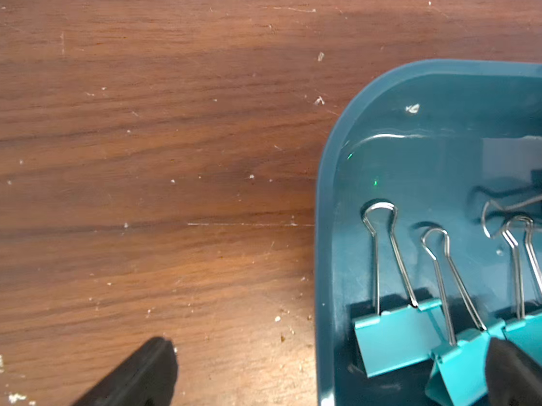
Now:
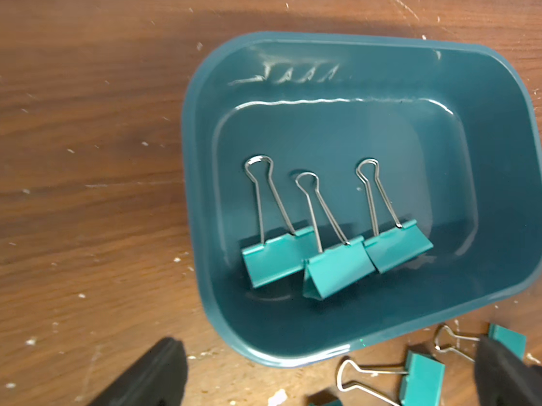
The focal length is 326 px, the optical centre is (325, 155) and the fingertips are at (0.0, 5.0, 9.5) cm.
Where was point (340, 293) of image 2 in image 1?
[475, 404]
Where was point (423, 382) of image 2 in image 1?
out of view
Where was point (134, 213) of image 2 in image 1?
[235, 259]
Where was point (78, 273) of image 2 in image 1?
[174, 324]
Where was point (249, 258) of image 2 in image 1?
[361, 334]
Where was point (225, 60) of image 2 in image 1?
[380, 95]
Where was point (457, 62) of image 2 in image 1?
out of view
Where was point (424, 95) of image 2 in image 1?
out of view
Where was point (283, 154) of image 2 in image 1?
[408, 200]
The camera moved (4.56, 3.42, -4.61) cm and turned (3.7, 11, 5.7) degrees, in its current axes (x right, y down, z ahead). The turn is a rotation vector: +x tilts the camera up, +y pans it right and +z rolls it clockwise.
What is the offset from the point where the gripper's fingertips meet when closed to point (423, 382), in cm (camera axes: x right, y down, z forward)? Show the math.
Same point in image 1: out of view, so can't triangulate
Depth ~ 24.8 cm
Right of the camera ~ 7.5 cm
Down from the camera ~ 16.1 cm
From the fingertips = (right, down, depth) - fingertips = (7.5, 16.1, 24.8) - (0.0, 5.0, 9.5) = (7.5, 11.1, 15.3) cm
Between the fingers? no
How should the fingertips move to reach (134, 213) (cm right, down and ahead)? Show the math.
Same point in image 1: (235, 259)
Lens distortion: small
With the camera's turn undone = (235, 259) rotated by (-3.7, -11, -5.7) degrees = (173, 304)
Disparity in y = 304 - 213 = 91 px
Pixels from centre = 304 - 155 = 149 px
Depth = (focal length * move down - pixels from centre * move ahead) / disparity = (326 * 3.42 - 149 * (-4.61)) / 91 = (1114.92 - (-686.89)) / 91 = 1801.81 / 91 = 19.8 cm
Right of the camera ~ -11.6 cm
Down from the camera ~ 3.3 cm
From the fingertips = (right, down, depth) - fingertips = (-11.6, 3.3, 19.8) - (0.0, 5.0, 9.5) = (-11.6, -1.7, 10.3) cm
Between the fingers? no
